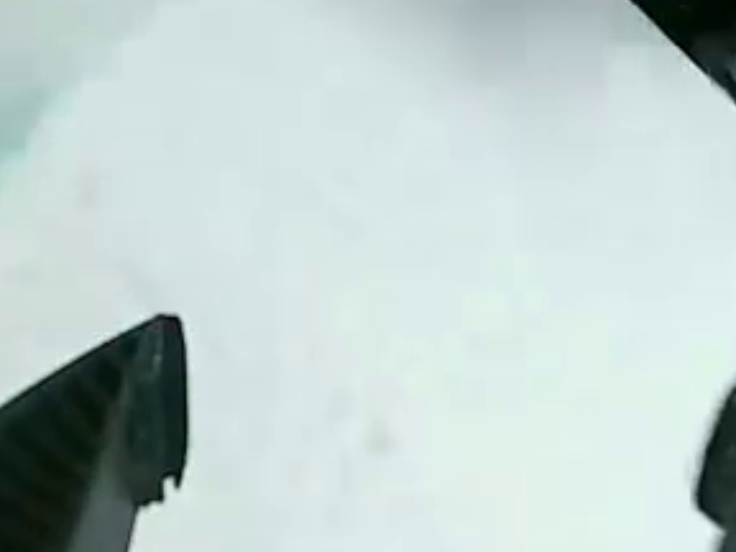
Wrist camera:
Prompt: I'd like the distance from the camera to point (x=351, y=369). Answer in centimetres.
Response: The distance between the camera and point (x=351, y=369) comes out to 37.5 cm.

Prompt: Could you work out the distance between point (x=264, y=412) and point (x=351, y=369) in centimetres?
Response: In the real scene, point (x=264, y=412) and point (x=351, y=369) are separated by 3.5 cm, point to point.

Prompt: Find the distance between point (x=264, y=412) and the camera. Answer in centimetres.
Response: In this image, the depth of point (x=264, y=412) is roughly 35.6 cm.

